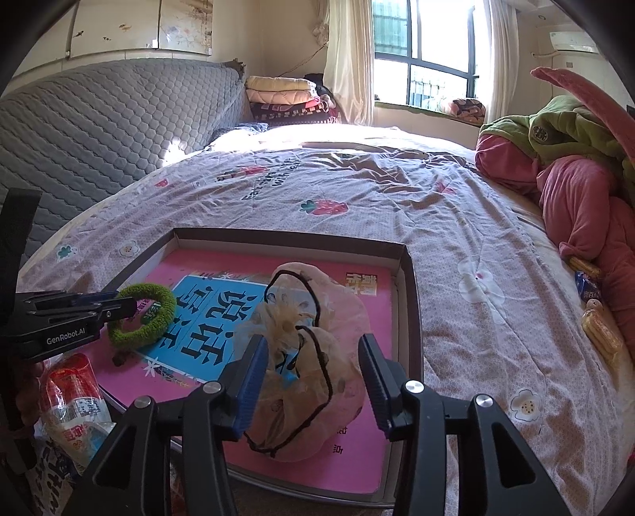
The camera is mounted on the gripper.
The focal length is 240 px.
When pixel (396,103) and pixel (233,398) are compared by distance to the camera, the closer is pixel (233,398).
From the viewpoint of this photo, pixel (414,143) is 0.871 m away.
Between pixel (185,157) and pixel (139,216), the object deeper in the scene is pixel (185,157).
